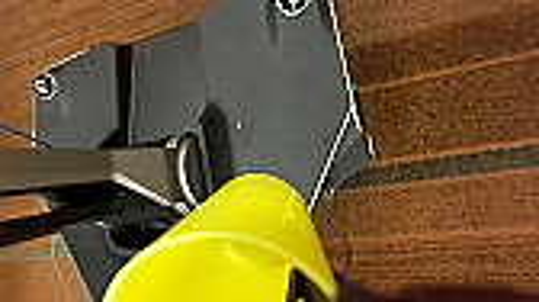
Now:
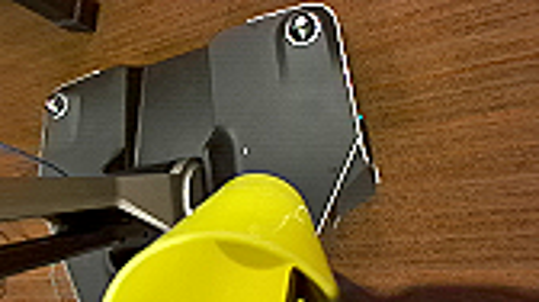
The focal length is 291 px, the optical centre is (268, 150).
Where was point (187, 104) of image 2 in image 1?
[179, 80]
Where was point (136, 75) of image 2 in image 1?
[126, 53]
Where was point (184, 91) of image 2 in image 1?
[175, 67]
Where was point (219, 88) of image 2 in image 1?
[211, 62]
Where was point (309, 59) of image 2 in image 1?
[301, 29]
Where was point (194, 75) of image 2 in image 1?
[184, 51]
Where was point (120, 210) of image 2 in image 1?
[117, 184]
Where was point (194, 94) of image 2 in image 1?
[185, 70]
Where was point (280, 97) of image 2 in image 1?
[273, 70]
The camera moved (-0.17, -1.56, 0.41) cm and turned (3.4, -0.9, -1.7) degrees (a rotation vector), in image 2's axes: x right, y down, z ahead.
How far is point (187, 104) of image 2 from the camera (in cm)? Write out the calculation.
In image 1: (179, 80)
Lens distortion: small
Without the rotation = (179, 80) rotated by (-3.4, 0.9, 1.7) degrees = (187, 96)
Disparity in y = 96 - 104 = -8 px, too small to triangulate
Depth ≈ 56.2 cm
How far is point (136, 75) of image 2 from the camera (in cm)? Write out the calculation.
In image 1: (126, 53)
Lens distortion: small
Without the rotation = (126, 53) rotated by (-3.4, 0.9, 1.7) degrees = (137, 69)
Disparity in y = 69 - 75 = -6 px, too small to triangulate
Depth ≈ 61.0 cm
